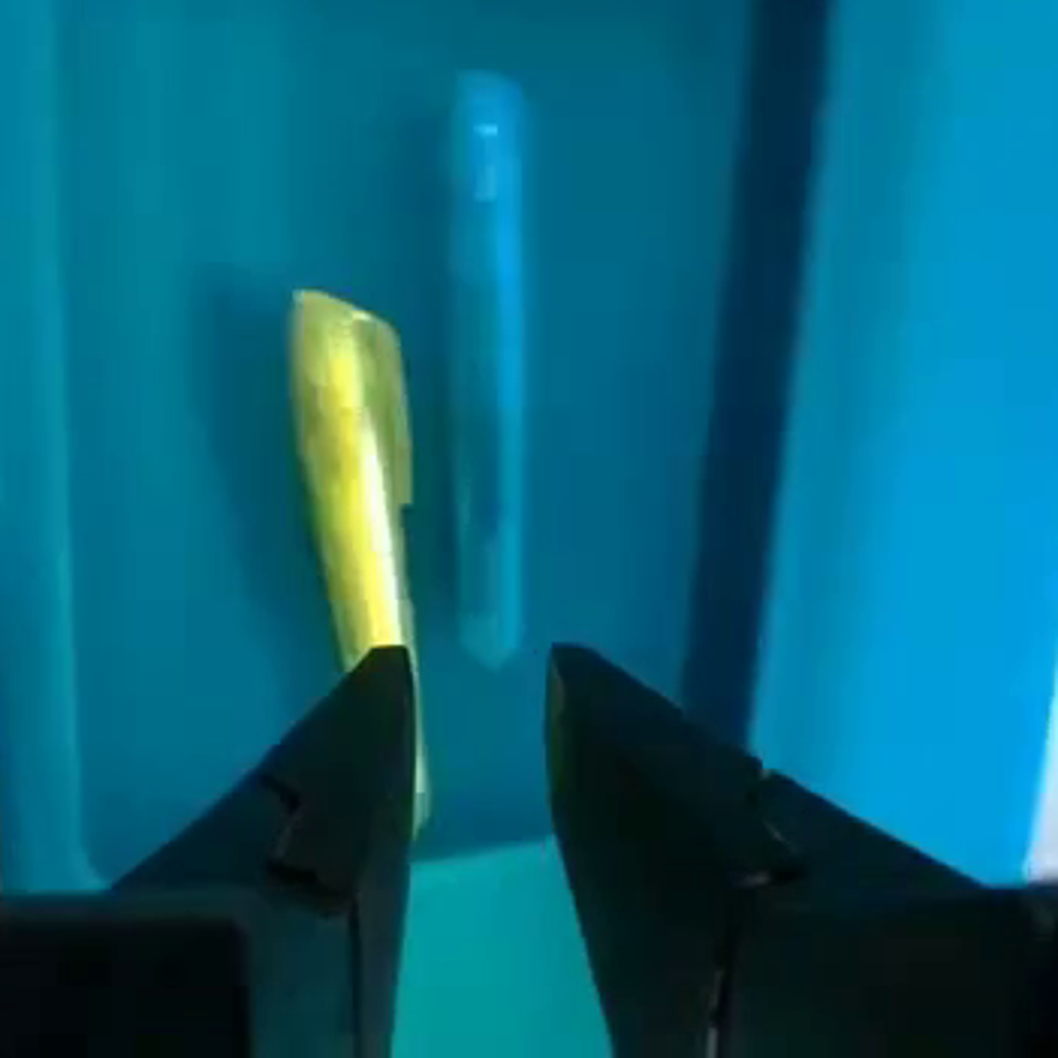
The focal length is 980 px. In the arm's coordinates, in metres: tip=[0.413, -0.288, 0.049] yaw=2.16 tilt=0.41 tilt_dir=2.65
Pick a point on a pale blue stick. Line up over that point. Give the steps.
Pale blue stick: at (483, 369)
Going straight down, the gripper lands at: (355, 593)
Error right in the image ≈ 0.026 m
Error up in the image ≈ 0.033 m
Image right, in the arm's axes = (cos(yaw), sin(yaw)) = (cos(2.16), sin(2.16)) = (-0.556, 0.831)
Image up, in the arm's axes = (-sin(yaw), cos(yaw)) = (-0.831, -0.556)
Move = error right × image right + error up × image up = 0.026 × (-0.556, 0.831) + 0.033 × (-0.831, -0.556) = (-0.042, 0.003) m
Goal = tip + move = (0.413, -0.288) + (-0.042, 0.003) = (0.371, -0.285) m
Length of the move = √((-0.042)² + 0.003²) = 0.042 m
Lined up before the move (within 0.02 m)? 0.042 ≥ 0.02, so no
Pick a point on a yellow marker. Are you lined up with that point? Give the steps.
Yellow marker: at (354, 471)
Going straight down, the gripper lands at: (355, 593)
Error right in the image ≈ 0.000 m
Error up in the image ≈ 0.018 m
Image right, in the arm's axes = (cos(yaw), sin(yaw)) = (cos(2.16), sin(2.16)) = (-0.556, 0.831)
Image up, in the arm's axes = (-sin(yaw), cos(yaw)) = (-0.831, -0.556)
Move = error right × image right + error up × image up = 0.000 × (-0.556, 0.831) + 0.018 × (-0.831, -0.556) = (-0.015, -0.010) m
Goal = tip + move = (0.413, -0.288) + (-0.015, -0.010) = (0.398, -0.298) m
Length of the move = √((-0.015)² + (-0.010)²) = 0.018 m
Lined up (within 0.02 m)? 0.018 < 0.02, so yes
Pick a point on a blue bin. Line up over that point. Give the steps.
Blue bin: at (170, 336)
Going straight down, the gripper lands at: (355, 593)
Error right in the image ≈ -0.025 m
Error up in the image ≈ 0.038 m
Image right, in the arm's axes = (cos(yaw), sin(yaw)) = (cos(2.16), sin(2.16)) = (-0.556, 0.831)
Image up, in the arm's axes = (-sin(yaw), cos(yaw)) = (-0.831, -0.556)
Move = error right × image right + error up × image up = -0.025 × (-0.556, 0.831) + 0.038 × (-0.831, -0.556) = (-0.018, -0.042) m
Goal = tip + move = (0.413, -0.288) + (-0.018, -0.042) = (0.395, -0.330) m
Length of the move = √((-0.018)² + (-0.042)²) = 0.046 m
Lined up before the move (within 0.02 m)? 0.046 ≥ 0.02, so no
